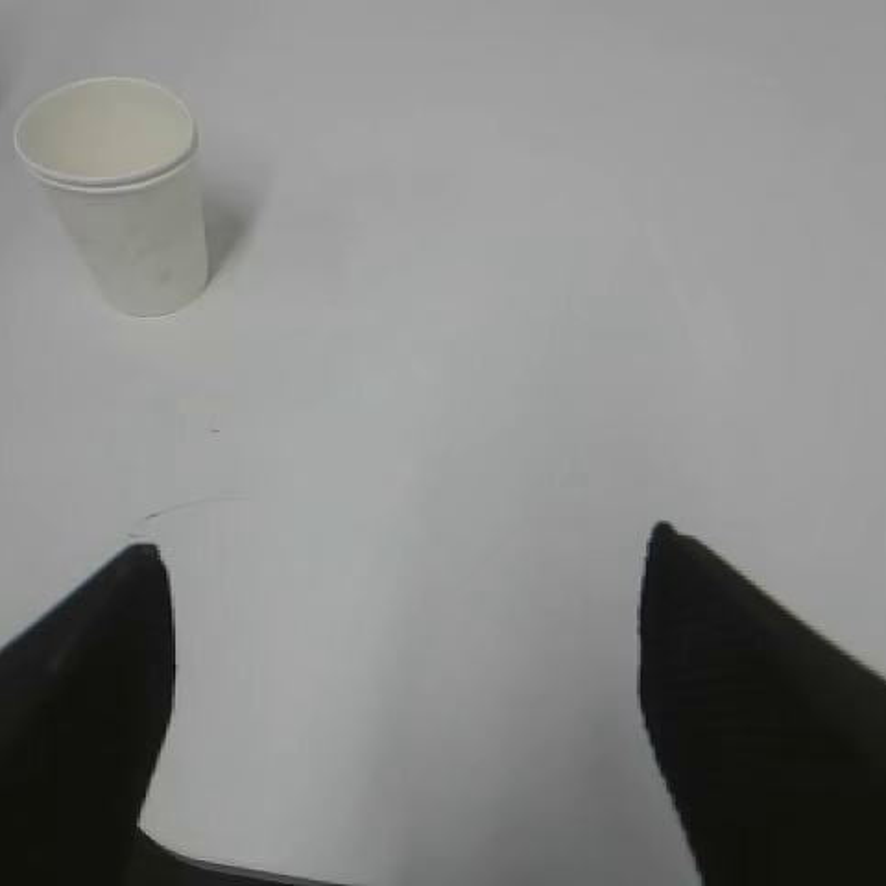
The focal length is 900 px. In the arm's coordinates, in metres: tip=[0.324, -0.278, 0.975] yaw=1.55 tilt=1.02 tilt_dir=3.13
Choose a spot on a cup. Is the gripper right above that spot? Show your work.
Cup: at (120, 194)
Where the gripper would land: (401, 851)
Error right in the image: about -0.110 m
Error up in the image: about 0.230 m
Image right, in the arm's axes = (cos(yaw), sin(yaw)) = (cos(1.55), sin(1.55)) = (0.021, 1.000)
Image up, in the arm's axes = (-sin(yaw), cos(yaw)) = (-1.000, 0.021)
Move = error right * image right + error up * image up = -0.110 * (0.021, 1.000) + 0.230 * (-1.000, 0.021) = (-0.232, -0.105) m
Target = tip + move = (0.324, -0.278) + (-0.232, -0.105) = (0.092, -0.383) m
Distance to move = sqrt((-0.232)^2 + (-0.105)^2) = 0.255 m
Lined up (within 0.02 m)? 0.255 >= 0.02, so no
